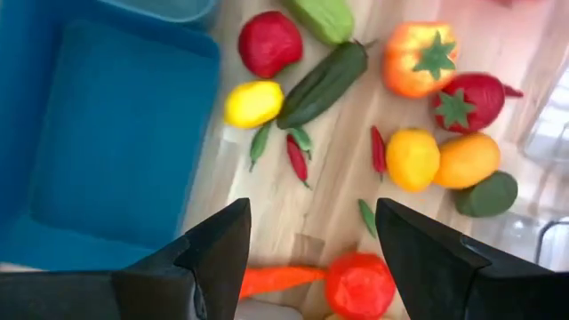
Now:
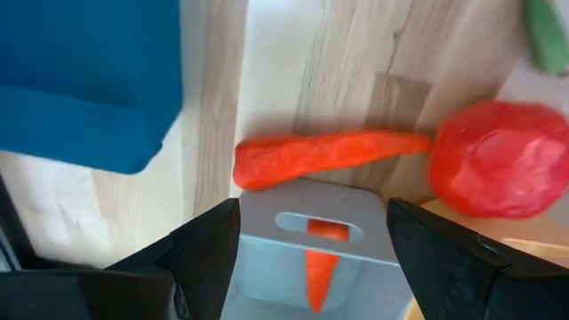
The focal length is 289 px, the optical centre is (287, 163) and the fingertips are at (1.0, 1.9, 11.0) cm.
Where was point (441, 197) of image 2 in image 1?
[333, 309]
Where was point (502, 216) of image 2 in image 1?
[363, 317]
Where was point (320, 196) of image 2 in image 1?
[261, 310]
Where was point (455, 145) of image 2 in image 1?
[336, 275]
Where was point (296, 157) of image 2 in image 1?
[249, 283]
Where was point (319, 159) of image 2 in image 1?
[262, 284]
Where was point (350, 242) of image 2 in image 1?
out of view
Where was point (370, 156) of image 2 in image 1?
[292, 283]
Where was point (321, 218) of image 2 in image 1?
out of view
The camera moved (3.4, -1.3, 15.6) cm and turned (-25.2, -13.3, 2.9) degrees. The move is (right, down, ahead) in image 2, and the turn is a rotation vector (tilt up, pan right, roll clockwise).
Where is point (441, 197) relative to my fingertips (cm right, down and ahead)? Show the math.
Same point in image 1: (333, 309)
Lens distortion: small
With the camera's turn undone = (333, 309) rotated by (25.2, 13.3, -2.9) degrees = (401, 171)
Disparity in x = 401 - 441 = -40 px
Pixels from centre = 401 - 287 = 114 px
Depth = (focal length * move right - pixels from centre * move ahead) / disparity = (289 * 3.4 - 114 * 15.6) / (-40) = (982.6 - 1778.4) / (-40) = -795.8 / (-40) = 19.9 cm
Right of the camera = (x - centre x) * depth / focal length = (441 - 287) * 19.9 / 289 = 10.6 cm
Down from the camera = (y - centre y) * depth / focal length = (197 - 163) * 19.9 / 289 = 2.3 cm
From the fingertips = (right, down, depth) - fingertips = (10.6, 2.3, 19.9) - (1.0, 1.9, 11.0) = (9.6, 0.4, 8.9) cm
Between the fingers? no
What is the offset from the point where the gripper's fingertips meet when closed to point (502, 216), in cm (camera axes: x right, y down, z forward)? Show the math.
Same point in image 1: (363, 317)
Lens distortion: small
With the camera's turn undone = (363, 317) rotated by (25.2, 13.3, -2.9) degrees = (432, 178)
Disparity in x = 432 - 502 = -70 px
Pixels from centre = 432 - 287 = 145 px
Depth = (focal length * move right - pixels from centre * move ahead) / disparity = (289 * 3.4 - 145 * 15.6) / (-70) = (982.6 - 2262) / (-70) = -1279.4 / (-70) = 18.3 cm
Right of the camera ~ 13.8 cm
Down from the camera ~ 3.4 cm
From the fingertips = (right, down, depth) - fingertips = (13.8, 3.4, 18.3) - (1.0, 1.9, 11.0) = (12.8, 1.5, 7.3) cm
Between the fingers? no
